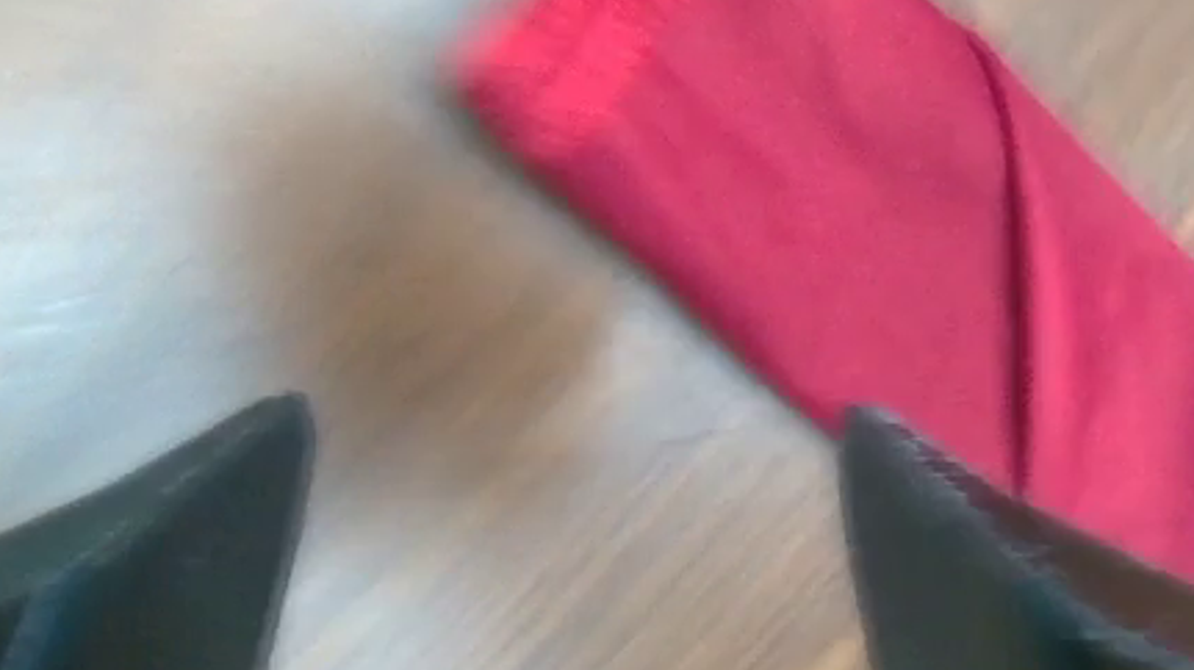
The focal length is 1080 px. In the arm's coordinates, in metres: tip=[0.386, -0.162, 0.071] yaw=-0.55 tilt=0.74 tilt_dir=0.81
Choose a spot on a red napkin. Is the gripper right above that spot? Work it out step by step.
Red napkin: pixel (838, 173)
Going straight down, the gripper lands at: (524, 340)
Error right in the picture ≈ 0.056 m
Error up in the picture ≈ 0.032 m
Picture right, in the arm's axes = (cos(yaw), sin(yaw)) = (cos(-0.55), sin(-0.55)) = (0.853, -0.523)
Picture up, in the arm's axes = (-sin(yaw), cos(yaw)) = (0.523, 0.853)
Move = error right * picture right + error up * picture up = 0.056 * (0.853, -0.523) + 0.032 * (0.523, 0.853) = (0.065, -0.002) m
Goal = tip + move = (0.386, -0.162) + (0.065, -0.002) = (0.451, -0.164) m
Length of the move = sqrt(0.065^2 + (-0.002)^2) = 0.065 m
Lined up (within 0.02 m)? 0.065 >= 0.02, so no
